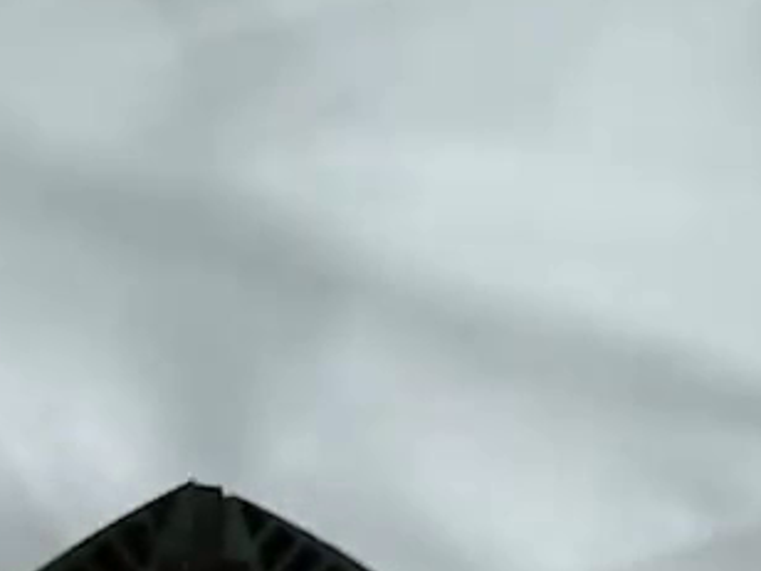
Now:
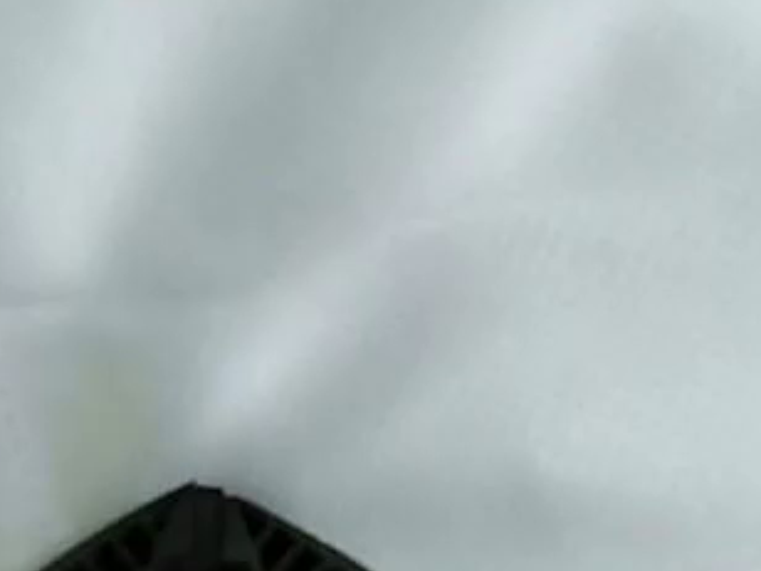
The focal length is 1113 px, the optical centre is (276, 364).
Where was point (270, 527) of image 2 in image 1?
on the gripper
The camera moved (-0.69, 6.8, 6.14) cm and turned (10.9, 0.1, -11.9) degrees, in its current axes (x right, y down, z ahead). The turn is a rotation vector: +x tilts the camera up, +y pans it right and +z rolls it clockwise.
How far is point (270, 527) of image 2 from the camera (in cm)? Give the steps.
In image 1: it moves with the camera, so can't triangulate
Depth by eye ≈ 11.9 cm
